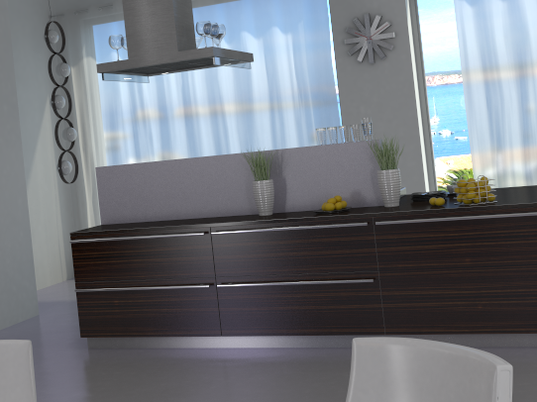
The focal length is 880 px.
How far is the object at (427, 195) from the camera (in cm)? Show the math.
Endpoints: (411, 197), (448, 193)
Physical size ≈ 25.9 cm
Size in pixels = √((448 − 411)² + (197 − 193)²) = 37 px
Depth = focal length × physical size / size in pixels = 880 × 25.9 / 37 = 616.0 cm
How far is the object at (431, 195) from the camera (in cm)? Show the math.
Endpoints: (411, 197), (448, 194)
Physical size ≈ 25.7 cm
Size in pixels = √((448 − 411)² + (197 − 194)²) = 37 px
Depth = focal length × physical size / size in pixels = 880 × 25.7 / 37 = 611.2 cm
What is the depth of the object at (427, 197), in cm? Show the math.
Endpoints: (411, 198), (447, 196)
Physical size ≈ 24.4 cm
Size in pixels = √((447 − 411)² + (198 − 196)²) = 36 px
Depth = focal length × physical size / size in pixels = 880 × 24.4 / 36 = 596.4 cm
